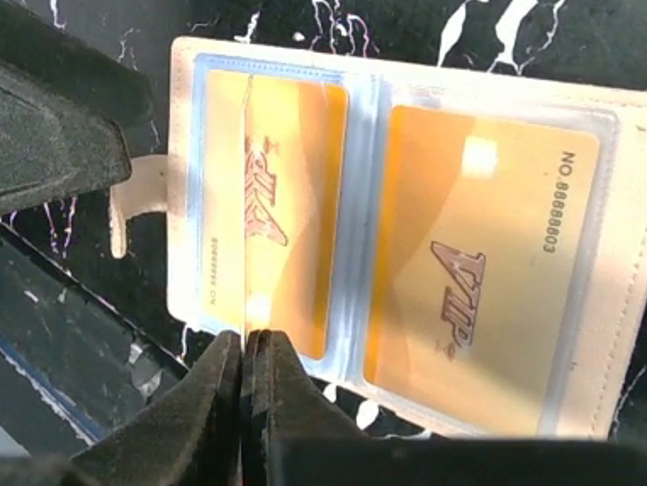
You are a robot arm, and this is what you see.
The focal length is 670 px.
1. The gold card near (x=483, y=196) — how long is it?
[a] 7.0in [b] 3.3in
[b] 3.3in
